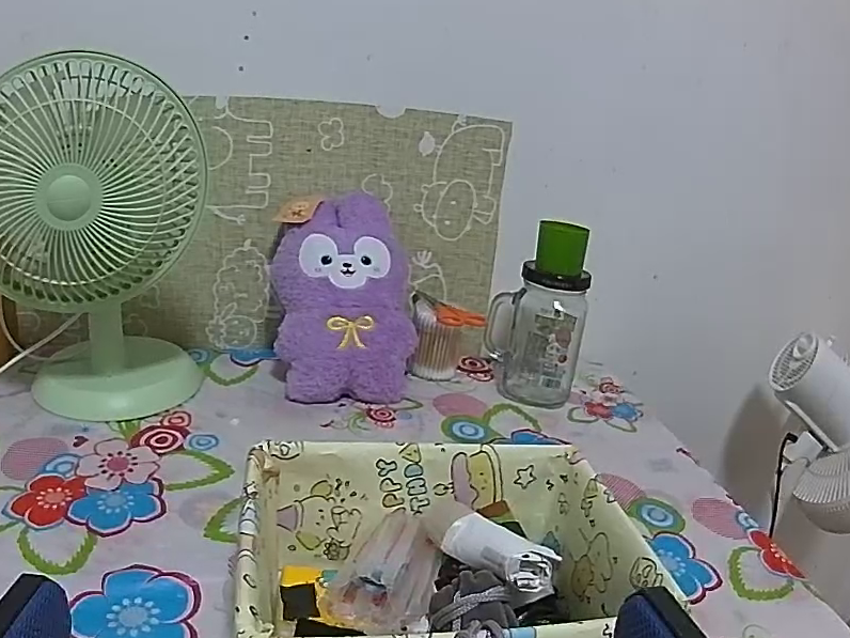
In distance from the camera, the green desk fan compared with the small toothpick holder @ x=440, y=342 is closer.
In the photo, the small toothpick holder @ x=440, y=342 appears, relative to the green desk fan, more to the right.
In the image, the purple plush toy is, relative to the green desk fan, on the right.
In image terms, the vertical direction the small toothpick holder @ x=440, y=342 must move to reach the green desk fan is up.
